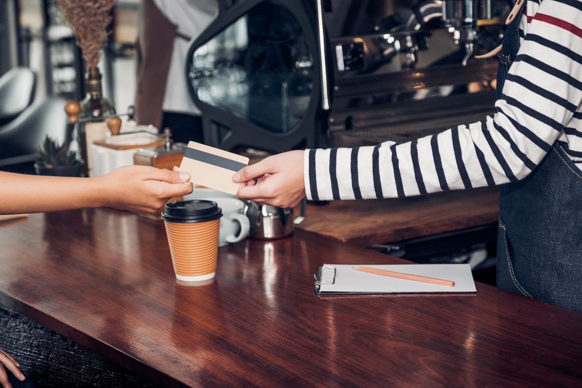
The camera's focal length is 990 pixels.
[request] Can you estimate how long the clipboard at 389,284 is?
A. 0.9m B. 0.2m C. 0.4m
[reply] B. 0.2m
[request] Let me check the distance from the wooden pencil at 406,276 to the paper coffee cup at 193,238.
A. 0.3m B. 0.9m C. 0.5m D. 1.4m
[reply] A. 0.3m
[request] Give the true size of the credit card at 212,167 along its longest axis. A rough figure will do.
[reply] 0.1m.
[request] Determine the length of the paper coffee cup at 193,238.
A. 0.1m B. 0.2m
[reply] A. 0.1m
